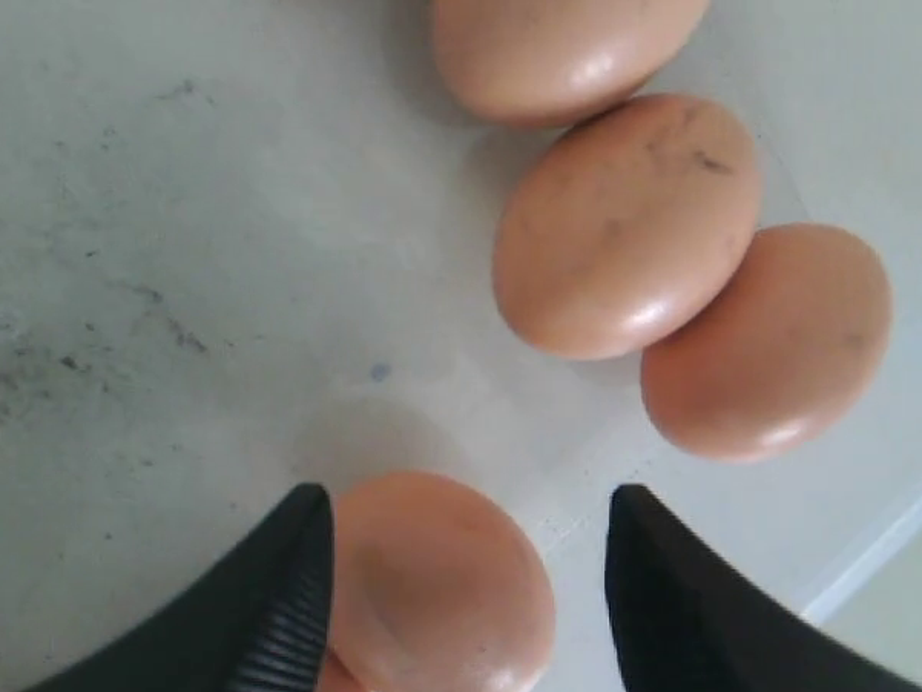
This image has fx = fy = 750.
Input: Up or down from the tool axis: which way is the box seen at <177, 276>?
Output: Up
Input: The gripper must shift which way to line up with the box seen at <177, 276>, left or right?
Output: Left
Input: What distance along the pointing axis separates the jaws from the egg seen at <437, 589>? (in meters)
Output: 0.008 meters
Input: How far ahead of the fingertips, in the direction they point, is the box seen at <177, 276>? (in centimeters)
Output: 4.6 centimeters
